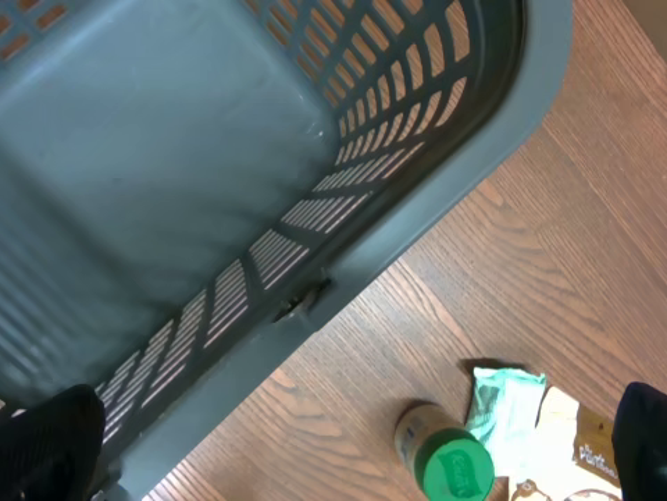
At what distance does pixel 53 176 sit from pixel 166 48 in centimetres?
14.2

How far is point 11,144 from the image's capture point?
1.204 feet

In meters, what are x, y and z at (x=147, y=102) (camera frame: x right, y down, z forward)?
(-0.157, -0.125, 0.385)

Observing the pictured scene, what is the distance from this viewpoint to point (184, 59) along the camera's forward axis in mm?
389

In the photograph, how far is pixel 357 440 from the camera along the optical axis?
45.0 cm

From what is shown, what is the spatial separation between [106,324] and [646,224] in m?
0.567

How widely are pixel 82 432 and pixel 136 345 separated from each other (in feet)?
1.087

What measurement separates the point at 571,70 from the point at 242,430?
0.505 meters

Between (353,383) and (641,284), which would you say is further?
(641,284)

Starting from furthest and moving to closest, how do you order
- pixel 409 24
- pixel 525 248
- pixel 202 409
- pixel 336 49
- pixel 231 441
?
pixel 525 248, pixel 231 441, pixel 336 49, pixel 409 24, pixel 202 409

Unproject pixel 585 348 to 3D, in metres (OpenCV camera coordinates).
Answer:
(0.280, 0.109, 0.490)

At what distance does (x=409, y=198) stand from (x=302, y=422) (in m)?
0.338

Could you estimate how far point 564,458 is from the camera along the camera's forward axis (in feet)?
1.520

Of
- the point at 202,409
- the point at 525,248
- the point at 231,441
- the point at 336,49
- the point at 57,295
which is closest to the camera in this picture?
the point at 202,409

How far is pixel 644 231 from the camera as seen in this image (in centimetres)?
49.8

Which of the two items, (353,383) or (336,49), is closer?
(336,49)

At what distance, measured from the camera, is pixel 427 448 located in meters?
0.384

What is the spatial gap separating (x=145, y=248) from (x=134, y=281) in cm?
3.0

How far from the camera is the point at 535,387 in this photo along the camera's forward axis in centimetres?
47.6

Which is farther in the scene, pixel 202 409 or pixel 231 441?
pixel 231 441

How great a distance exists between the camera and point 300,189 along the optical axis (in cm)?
40.6

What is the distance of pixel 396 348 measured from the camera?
0.454 metres

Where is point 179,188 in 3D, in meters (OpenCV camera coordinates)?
(-0.132, -0.053, 0.392)
